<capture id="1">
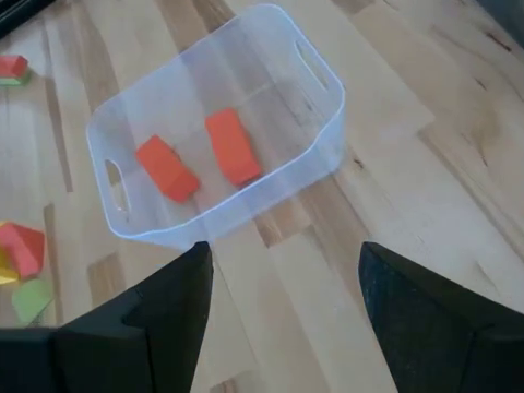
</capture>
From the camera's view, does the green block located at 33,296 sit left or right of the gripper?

Left

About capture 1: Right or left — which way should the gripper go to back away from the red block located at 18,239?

Right

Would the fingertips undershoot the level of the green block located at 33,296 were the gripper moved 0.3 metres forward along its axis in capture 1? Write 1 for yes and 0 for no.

0

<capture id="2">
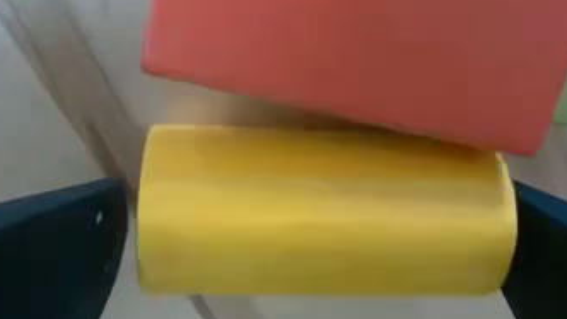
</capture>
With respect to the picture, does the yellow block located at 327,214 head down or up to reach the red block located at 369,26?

Up

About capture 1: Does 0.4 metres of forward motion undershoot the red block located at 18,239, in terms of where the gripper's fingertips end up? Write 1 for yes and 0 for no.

0

